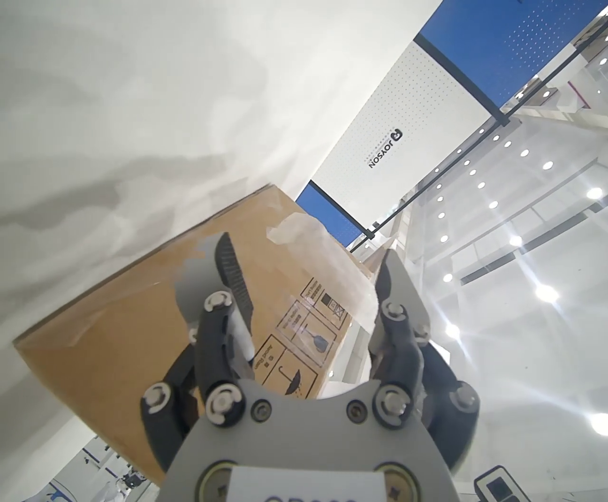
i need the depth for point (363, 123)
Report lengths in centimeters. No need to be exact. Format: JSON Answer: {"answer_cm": 205}
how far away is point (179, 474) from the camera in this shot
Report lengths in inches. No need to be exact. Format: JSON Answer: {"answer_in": 2}
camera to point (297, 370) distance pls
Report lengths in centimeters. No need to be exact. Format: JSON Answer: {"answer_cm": 16}
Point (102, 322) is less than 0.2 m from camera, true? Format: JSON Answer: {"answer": true}
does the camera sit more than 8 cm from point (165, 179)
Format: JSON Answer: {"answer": true}
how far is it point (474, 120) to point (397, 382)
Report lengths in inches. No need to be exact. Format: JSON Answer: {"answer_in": 91}
